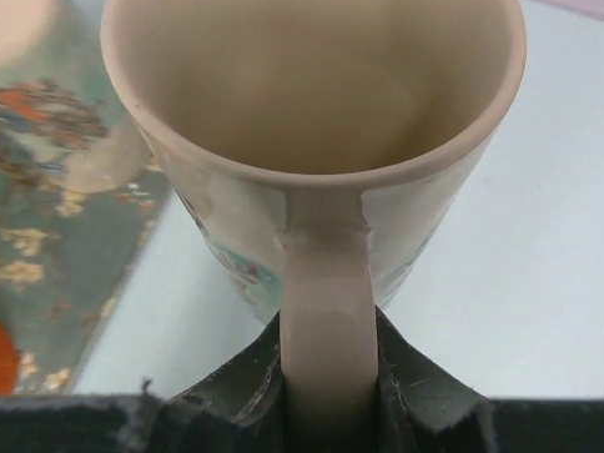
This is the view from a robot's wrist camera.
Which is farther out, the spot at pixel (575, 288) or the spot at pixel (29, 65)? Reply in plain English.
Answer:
Measured from the camera, the farther of the spot at pixel (575, 288) and the spot at pixel (29, 65) is the spot at pixel (575, 288).
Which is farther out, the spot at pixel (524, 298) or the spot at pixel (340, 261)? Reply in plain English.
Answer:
Measured from the camera, the farther of the spot at pixel (524, 298) and the spot at pixel (340, 261) is the spot at pixel (524, 298).
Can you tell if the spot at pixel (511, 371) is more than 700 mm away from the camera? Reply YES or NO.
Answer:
NO
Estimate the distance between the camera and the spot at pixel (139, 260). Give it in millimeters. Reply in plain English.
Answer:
The distance from the camera to the spot at pixel (139, 260) is 352 mm.
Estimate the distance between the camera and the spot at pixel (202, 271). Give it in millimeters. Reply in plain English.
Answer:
The spot at pixel (202, 271) sits 350 mm from the camera.
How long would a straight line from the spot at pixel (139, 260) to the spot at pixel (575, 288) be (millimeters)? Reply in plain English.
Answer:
Between the spot at pixel (139, 260) and the spot at pixel (575, 288), the distance is 315 mm.
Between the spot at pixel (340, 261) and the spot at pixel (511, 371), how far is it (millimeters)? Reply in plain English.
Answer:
Straight-line distance, the spot at pixel (511, 371) to the spot at pixel (340, 261): 282 mm.
